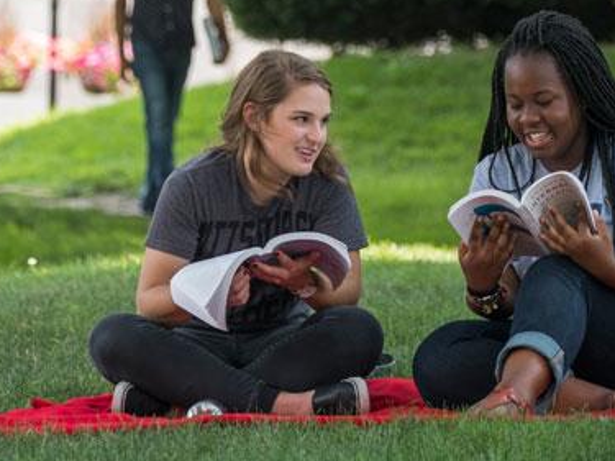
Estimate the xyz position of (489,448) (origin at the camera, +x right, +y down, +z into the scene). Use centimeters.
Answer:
(37, 44, 650)

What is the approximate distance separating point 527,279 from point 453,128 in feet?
55.5

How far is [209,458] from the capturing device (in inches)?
255

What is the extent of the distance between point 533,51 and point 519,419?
999 mm

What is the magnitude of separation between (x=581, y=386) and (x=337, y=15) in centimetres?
1838

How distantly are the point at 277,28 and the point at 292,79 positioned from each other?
18.2m

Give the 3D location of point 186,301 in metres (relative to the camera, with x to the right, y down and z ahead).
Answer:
(-0.28, 0.16, 7.36)

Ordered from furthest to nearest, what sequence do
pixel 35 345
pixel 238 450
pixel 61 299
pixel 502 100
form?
pixel 61 299 > pixel 35 345 > pixel 502 100 > pixel 238 450

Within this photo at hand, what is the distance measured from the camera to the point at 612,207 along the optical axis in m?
7.55

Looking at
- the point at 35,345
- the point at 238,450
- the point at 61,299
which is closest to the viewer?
the point at 238,450

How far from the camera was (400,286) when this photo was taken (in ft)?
43.0

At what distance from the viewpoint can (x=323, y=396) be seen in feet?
25.1

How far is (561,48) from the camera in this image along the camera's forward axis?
7.50 metres

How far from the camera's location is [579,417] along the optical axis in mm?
7147

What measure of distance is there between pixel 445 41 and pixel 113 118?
343cm

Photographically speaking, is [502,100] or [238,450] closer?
[238,450]

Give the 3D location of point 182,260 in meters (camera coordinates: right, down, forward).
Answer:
(-0.31, 0.07, 7.94)

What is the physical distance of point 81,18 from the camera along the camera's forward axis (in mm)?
42498

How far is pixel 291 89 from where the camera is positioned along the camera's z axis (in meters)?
8.00

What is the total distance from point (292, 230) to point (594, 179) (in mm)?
873

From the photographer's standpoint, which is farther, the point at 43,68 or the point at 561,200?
the point at 43,68

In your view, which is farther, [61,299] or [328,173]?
[61,299]

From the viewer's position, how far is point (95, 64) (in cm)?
3807
